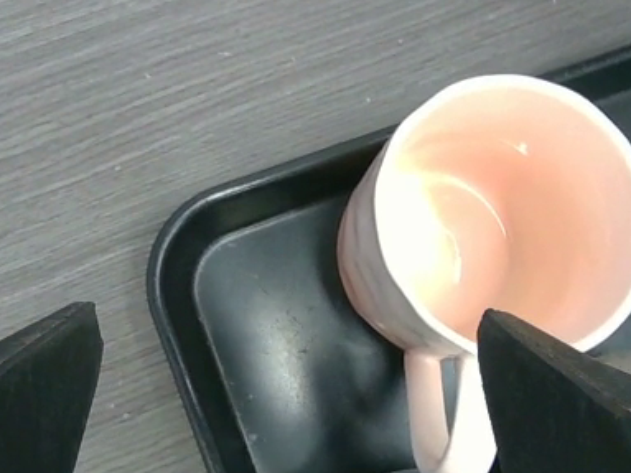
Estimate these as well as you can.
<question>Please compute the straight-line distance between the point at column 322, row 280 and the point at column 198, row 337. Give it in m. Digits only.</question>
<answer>0.06</answer>
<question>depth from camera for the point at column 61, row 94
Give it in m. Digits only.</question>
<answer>0.27</answer>
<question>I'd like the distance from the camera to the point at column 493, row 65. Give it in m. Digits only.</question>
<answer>0.30</answer>
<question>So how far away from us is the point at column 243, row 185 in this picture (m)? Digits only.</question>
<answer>0.25</answer>
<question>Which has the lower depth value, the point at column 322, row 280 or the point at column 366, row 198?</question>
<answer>point at column 366, row 198</answer>
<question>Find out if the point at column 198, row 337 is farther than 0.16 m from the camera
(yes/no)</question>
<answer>yes</answer>
